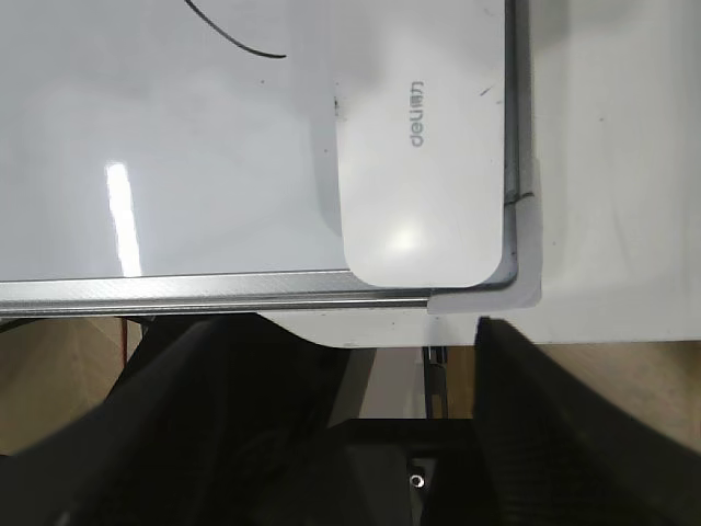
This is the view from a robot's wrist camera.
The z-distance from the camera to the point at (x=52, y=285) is 269 millimeters.
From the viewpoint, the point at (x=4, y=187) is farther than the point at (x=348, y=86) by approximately 67 millimeters.
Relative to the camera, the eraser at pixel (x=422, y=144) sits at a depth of 197 millimeters.
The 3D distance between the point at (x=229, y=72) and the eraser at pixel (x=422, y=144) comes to 97 millimeters.
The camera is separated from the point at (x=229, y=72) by 236 millimeters.
